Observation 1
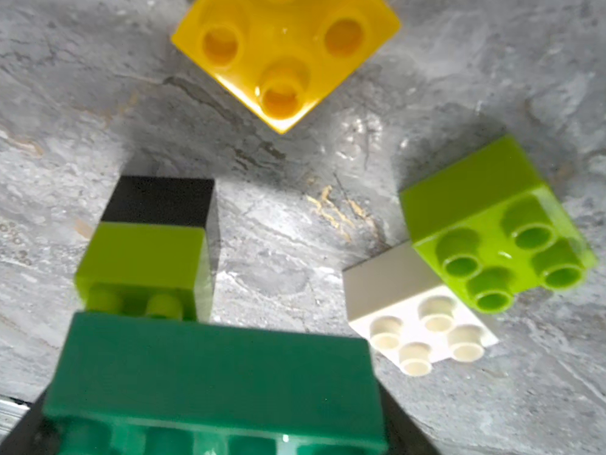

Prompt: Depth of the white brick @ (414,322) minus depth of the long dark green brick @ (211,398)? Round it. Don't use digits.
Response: seven centimetres

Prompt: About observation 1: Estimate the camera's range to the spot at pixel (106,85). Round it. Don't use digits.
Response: ten centimetres

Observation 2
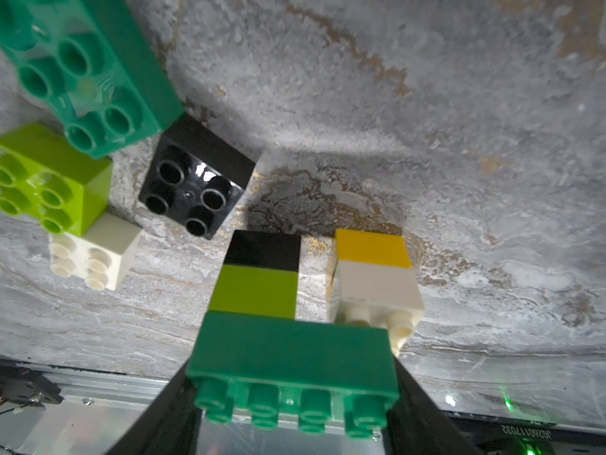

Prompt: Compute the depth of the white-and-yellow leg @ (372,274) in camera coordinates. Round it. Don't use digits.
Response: ten centimetres

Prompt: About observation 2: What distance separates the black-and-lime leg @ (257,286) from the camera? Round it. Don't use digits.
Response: nine centimetres

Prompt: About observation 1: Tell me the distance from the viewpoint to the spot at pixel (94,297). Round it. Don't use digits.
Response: eight centimetres

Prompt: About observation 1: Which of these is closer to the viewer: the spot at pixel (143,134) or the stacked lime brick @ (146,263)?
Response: the stacked lime brick @ (146,263)

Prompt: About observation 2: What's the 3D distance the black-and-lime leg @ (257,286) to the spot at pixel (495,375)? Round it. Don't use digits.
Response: twenty-two centimetres

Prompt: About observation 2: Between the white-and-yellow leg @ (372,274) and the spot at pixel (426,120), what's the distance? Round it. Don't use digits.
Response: six centimetres

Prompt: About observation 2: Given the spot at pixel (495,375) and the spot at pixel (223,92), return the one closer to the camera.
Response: the spot at pixel (223,92)

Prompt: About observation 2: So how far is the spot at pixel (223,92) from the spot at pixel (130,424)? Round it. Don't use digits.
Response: forty-four centimetres

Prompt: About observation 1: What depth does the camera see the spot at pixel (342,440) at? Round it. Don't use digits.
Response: seven centimetres

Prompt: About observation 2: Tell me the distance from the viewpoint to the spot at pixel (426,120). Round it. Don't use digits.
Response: nine centimetres

